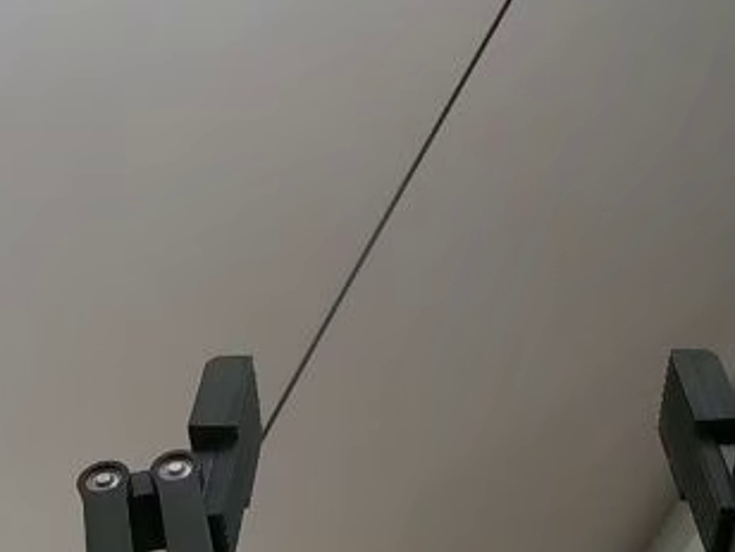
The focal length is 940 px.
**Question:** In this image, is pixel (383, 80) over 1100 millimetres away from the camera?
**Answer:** No.

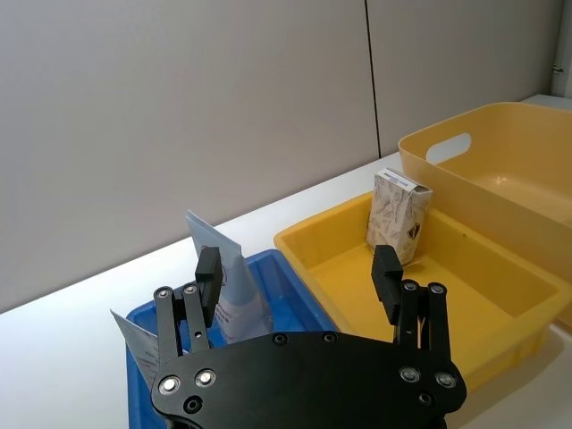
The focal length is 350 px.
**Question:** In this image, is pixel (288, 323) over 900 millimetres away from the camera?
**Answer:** No.

